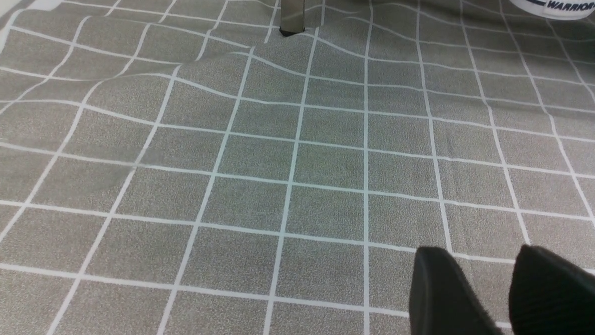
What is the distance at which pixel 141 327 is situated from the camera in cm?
22.2

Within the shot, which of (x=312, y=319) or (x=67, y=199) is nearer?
(x=312, y=319)

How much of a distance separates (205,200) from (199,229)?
22 mm

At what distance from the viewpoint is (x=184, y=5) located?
0.479 metres

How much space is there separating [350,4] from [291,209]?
302 mm

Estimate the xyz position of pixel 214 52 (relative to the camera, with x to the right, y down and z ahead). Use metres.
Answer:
(-0.076, -0.105, 0.416)

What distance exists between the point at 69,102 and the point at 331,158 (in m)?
0.198

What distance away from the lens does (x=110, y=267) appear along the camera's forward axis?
0.245m

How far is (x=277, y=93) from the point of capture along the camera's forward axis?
36.8 cm

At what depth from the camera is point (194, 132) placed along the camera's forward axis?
328mm

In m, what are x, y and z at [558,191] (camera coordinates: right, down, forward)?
(0.178, 0.017, 0.305)

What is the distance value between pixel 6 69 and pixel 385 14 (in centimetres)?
35.8

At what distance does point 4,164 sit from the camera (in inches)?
11.57

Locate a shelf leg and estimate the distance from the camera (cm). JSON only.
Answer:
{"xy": [292, 7], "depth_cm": 42.4}

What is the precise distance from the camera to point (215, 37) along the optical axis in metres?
0.437

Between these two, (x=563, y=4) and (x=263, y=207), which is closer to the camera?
(x=263, y=207)

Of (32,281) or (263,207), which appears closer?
(32,281)

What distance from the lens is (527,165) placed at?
0.322 m
